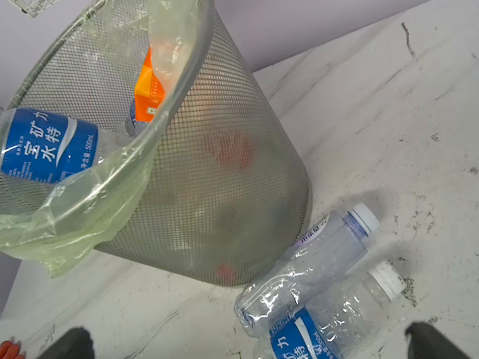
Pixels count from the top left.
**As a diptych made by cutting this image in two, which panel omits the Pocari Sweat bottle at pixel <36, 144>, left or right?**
right

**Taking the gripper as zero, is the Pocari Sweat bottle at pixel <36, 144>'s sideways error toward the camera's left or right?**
left

